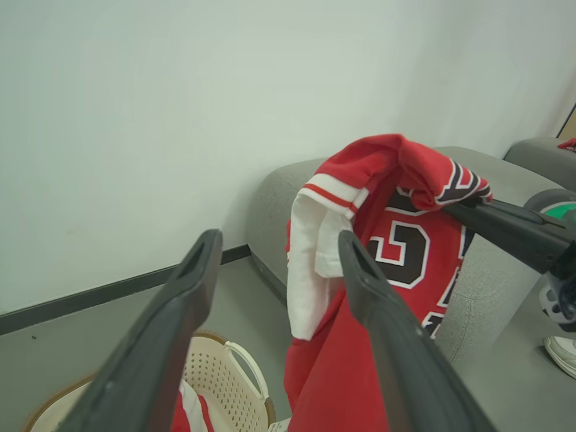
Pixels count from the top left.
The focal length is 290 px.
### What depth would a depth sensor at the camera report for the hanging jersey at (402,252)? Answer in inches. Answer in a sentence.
The hanging jersey at (402,252) lies at roughly 7.4 in from the camera.

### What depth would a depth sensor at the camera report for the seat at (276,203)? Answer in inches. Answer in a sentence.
The seat at (276,203) lies at roughly 25.3 in from the camera.

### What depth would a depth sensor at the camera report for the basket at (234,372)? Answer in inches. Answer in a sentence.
The basket at (234,372) lies at roughly 18.0 in from the camera.

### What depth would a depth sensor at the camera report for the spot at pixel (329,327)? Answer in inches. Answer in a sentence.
The spot at pixel (329,327) lies at roughly 8.5 in from the camera.

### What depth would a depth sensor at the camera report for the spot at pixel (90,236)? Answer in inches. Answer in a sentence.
The spot at pixel (90,236) lies at roughly 21.9 in from the camera.

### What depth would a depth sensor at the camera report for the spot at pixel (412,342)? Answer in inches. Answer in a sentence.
The spot at pixel (412,342) lies at roughly 2.6 in from the camera.

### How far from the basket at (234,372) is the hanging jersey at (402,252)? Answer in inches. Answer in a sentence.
The segment joining the hanging jersey at (402,252) and the basket at (234,372) has a length of 15.4 in.

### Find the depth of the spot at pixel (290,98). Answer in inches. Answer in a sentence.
From where the picture was taken, the spot at pixel (290,98) is about 27.5 in away.

